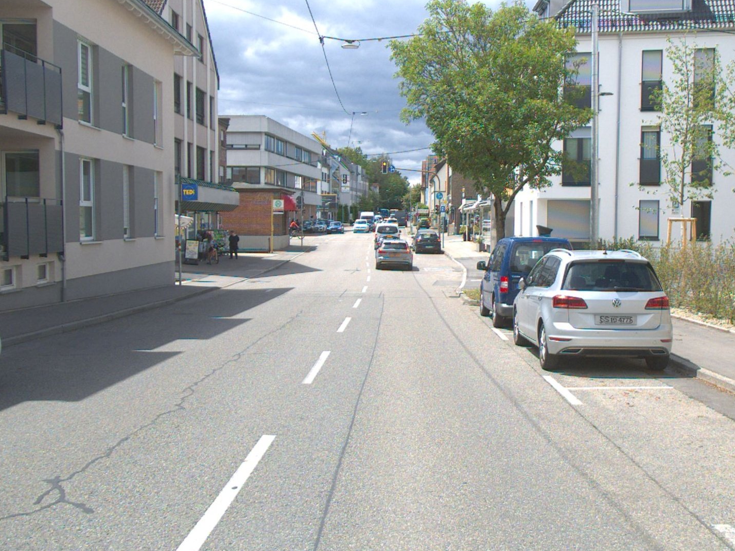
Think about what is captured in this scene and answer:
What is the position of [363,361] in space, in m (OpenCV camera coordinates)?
(-0.06, 1.17, 11.92)

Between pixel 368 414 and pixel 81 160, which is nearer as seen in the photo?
pixel 368 414

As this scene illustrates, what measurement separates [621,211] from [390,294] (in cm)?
1305

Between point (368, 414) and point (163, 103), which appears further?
point (163, 103)

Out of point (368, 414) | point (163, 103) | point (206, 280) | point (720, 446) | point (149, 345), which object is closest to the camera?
point (720, 446)

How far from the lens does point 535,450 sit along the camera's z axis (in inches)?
270

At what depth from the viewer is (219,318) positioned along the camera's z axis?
18619 millimetres

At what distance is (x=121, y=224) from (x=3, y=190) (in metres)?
4.80

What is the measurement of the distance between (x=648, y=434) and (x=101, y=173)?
18.9 m

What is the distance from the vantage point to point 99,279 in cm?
2298

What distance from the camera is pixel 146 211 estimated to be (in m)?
27.0

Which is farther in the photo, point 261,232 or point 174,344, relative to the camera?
point 261,232

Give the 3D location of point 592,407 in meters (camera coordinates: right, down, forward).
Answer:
(2.35, 1.32, 8.58)

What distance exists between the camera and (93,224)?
2299cm

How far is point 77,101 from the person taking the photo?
69.9 feet

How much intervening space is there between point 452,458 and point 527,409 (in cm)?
207

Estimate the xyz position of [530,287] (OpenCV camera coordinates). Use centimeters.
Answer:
(263, 19, 1328)

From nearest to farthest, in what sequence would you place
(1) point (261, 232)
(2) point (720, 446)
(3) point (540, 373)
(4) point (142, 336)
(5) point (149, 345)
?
(2) point (720, 446) → (3) point (540, 373) → (5) point (149, 345) → (4) point (142, 336) → (1) point (261, 232)

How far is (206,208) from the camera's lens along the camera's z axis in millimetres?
44594

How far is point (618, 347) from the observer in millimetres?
10589

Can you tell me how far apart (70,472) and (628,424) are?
194 inches

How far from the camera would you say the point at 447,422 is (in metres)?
7.80

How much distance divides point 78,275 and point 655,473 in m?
18.2
